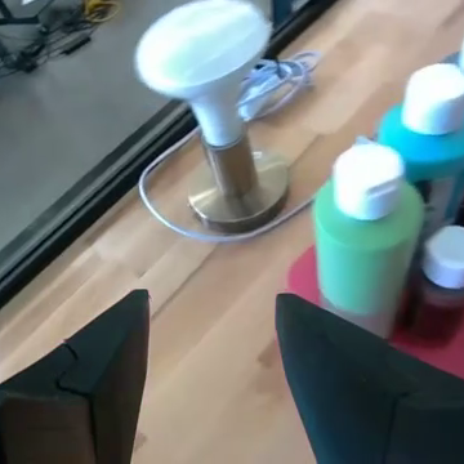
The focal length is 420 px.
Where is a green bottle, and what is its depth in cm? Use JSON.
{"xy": [367, 212], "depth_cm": 18.4}
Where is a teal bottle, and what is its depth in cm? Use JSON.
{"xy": [433, 128], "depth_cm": 20.0}
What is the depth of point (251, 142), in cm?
44.8
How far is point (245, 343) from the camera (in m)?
0.324
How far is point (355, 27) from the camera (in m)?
0.506
